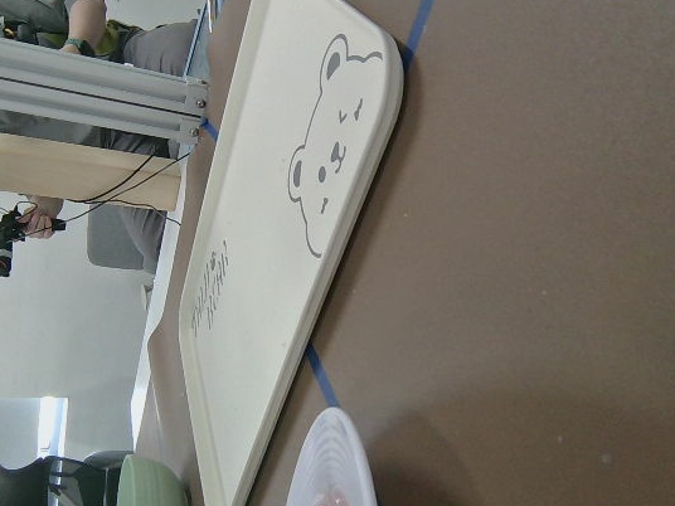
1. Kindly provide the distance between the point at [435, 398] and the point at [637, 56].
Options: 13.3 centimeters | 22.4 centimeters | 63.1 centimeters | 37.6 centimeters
13.3 centimeters
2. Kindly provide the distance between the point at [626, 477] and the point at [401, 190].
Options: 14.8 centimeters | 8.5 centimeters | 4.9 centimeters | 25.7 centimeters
14.8 centimeters
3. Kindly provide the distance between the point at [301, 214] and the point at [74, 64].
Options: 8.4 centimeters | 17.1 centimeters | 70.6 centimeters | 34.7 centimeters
34.7 centimeters
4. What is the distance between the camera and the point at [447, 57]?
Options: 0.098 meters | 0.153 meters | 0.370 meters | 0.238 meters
0.238 meters
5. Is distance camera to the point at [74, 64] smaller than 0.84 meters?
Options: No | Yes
Yes
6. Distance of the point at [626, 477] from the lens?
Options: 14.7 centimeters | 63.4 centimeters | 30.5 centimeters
14.7 centimeters
